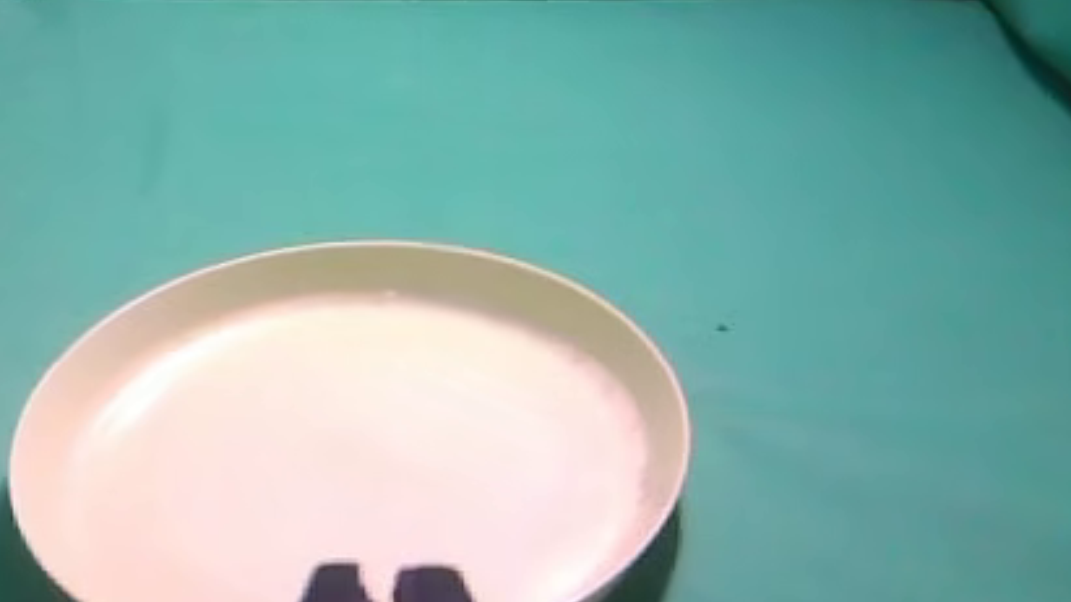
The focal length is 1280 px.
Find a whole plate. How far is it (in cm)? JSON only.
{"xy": [332, 439], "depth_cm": 37.2}
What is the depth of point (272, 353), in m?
0.41
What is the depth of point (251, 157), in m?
0.53
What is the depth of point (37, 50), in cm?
62.8
